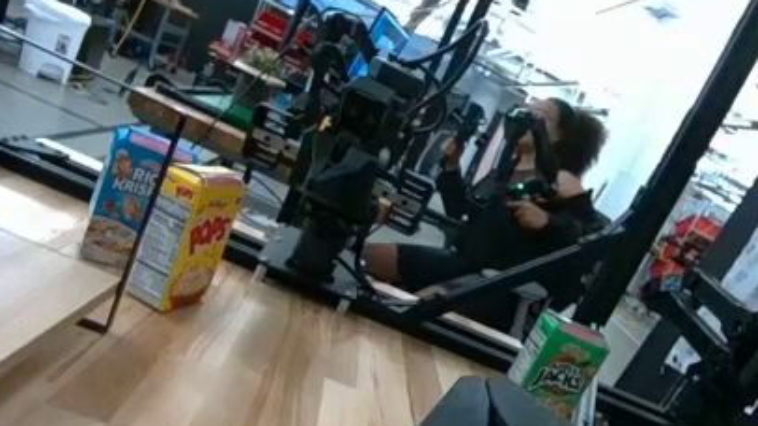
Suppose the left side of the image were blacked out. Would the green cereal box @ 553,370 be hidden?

No

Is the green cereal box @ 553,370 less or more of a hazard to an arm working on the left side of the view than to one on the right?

Less

